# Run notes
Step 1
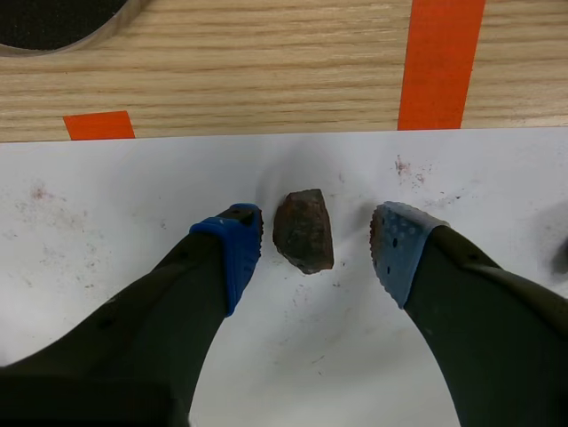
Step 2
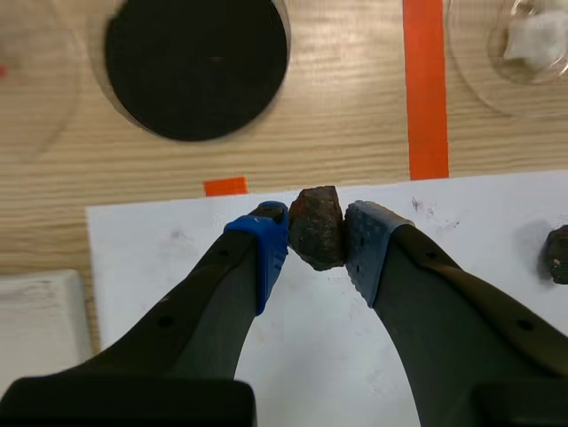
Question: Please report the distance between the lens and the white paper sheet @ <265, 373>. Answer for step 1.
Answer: ~0.156 meters.

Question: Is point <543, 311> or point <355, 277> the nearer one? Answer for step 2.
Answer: Point <355, 277>.

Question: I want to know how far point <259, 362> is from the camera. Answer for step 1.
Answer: ~0.153 meters.

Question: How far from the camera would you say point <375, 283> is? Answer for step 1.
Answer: ~0.136 meters.

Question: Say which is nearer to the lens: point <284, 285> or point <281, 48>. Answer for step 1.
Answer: Point <281, 48>.

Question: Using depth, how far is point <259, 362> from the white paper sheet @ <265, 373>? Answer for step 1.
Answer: ~0.008 meters.

